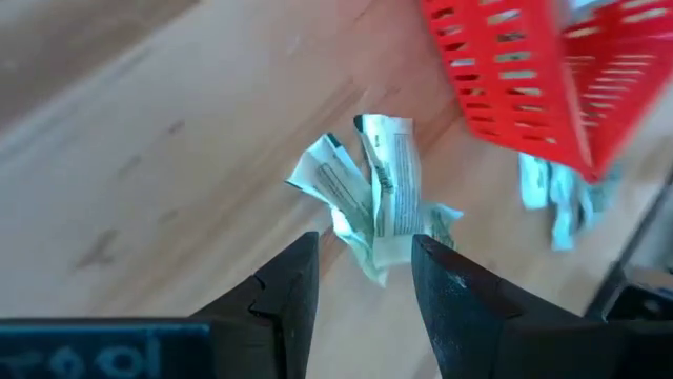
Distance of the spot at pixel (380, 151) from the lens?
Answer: 0.138 m
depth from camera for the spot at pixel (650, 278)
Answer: 0.275 m
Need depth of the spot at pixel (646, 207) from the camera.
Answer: 0.308 m
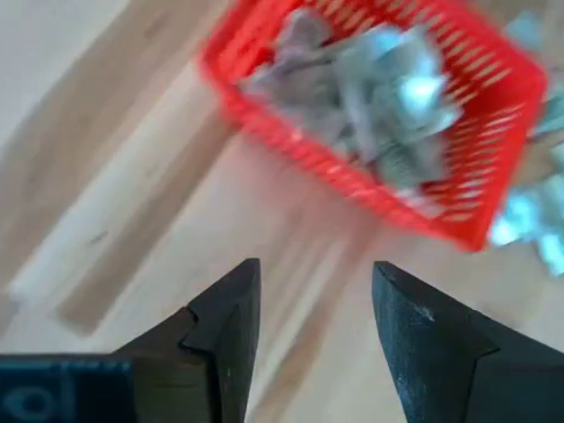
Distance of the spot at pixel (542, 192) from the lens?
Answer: 0.253 m
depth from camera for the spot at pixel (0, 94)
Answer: 0.187 m
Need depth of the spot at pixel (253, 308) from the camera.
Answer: 0.096 m
